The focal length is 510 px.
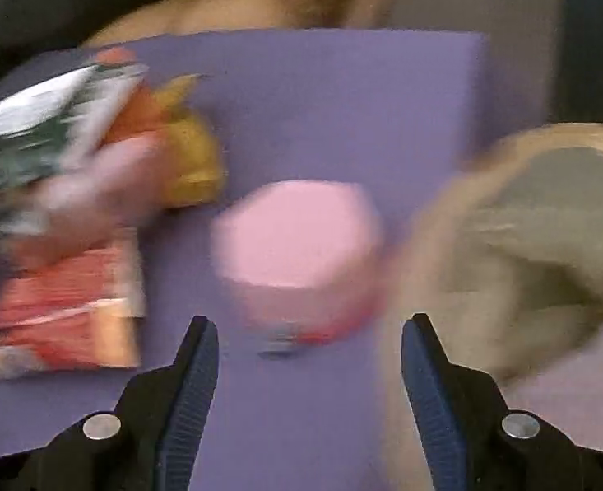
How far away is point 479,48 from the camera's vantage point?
0.343 meters

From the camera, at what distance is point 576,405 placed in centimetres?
18.5

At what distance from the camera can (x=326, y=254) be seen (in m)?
0.191

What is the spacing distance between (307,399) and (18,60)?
57.7cm

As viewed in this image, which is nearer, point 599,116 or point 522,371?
point 522,371

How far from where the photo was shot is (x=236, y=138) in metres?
0.317

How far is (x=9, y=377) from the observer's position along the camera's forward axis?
21.6 centimetres

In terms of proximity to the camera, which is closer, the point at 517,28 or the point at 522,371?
the point at 522,371

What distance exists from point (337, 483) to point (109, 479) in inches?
4.46

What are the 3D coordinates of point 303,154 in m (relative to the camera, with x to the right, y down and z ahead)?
(0.001, -0.052, 0.292)

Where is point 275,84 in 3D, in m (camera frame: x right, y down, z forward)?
(-0.019, -0.115, 0.353)

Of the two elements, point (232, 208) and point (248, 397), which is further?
point (232, 208)

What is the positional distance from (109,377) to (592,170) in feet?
0.849

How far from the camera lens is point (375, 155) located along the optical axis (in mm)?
279

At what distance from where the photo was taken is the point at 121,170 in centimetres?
22.7

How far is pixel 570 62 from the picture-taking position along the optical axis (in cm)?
37.6

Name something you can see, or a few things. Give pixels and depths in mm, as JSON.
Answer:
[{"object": "red wrapper", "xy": [62, 309], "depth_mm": 210}, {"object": "lined trash bin", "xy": [596, 276], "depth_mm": 224}, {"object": "pink box", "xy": [300, 251], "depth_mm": 195}]

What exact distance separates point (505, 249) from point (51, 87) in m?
0.255
